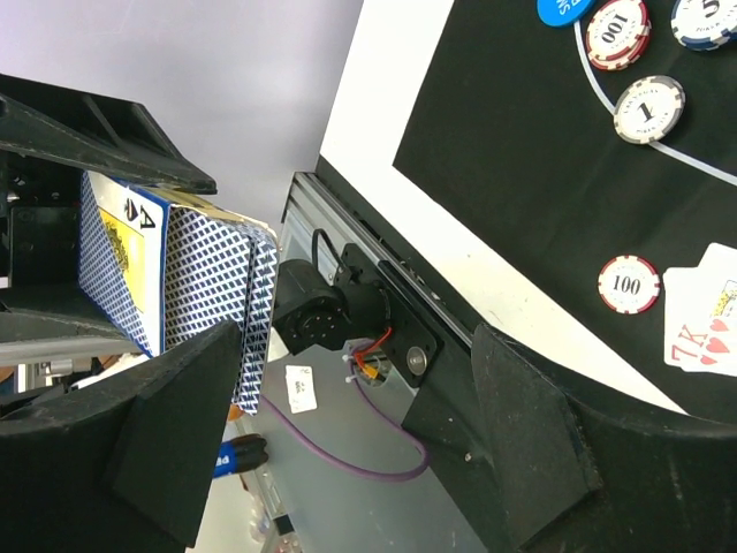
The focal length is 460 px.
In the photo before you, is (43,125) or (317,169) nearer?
(43,125)

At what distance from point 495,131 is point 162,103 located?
1.347 ft

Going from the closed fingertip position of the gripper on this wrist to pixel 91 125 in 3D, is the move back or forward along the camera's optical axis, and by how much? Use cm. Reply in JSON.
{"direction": "forward", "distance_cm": 5.2}

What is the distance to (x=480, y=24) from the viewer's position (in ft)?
1.34

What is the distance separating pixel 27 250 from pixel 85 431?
7.59 inches

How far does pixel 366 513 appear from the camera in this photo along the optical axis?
1.897 feet

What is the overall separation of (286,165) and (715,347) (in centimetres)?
58.4

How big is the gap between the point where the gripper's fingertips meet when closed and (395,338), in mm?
367

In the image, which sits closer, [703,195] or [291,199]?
[703,195]

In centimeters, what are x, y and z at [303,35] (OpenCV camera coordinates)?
(-8.2, -31.5, 59.3)

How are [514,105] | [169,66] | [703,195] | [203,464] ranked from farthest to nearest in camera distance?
1. [169,66]
2. [514,105]
3. [703,195]
4. [203,464]

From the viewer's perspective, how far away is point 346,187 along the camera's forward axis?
23.88 inches

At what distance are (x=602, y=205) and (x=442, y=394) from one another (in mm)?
237

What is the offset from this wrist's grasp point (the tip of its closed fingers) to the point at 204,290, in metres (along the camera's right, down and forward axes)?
(-0.051, -0.013, 0.003)

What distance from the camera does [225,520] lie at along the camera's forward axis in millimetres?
2464

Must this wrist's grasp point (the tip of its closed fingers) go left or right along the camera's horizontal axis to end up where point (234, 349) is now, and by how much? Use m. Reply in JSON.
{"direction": "left", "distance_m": 0.038}

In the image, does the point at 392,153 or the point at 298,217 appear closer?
the point at 392,153

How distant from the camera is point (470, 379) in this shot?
1.410ft

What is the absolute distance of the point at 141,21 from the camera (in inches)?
19.73

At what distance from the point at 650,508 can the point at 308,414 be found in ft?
2.23

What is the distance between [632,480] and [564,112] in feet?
1.12

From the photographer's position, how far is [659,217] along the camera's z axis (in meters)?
0.29

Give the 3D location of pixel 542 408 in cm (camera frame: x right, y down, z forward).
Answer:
(3.6, 2.7, 9.2)

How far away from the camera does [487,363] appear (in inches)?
5.15

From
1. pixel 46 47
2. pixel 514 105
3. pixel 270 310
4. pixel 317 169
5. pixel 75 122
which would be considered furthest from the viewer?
pixel 317 169

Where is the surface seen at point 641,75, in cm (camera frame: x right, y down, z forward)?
(18.4, -13.3, 30.0)

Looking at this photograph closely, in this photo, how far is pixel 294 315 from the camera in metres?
0.43
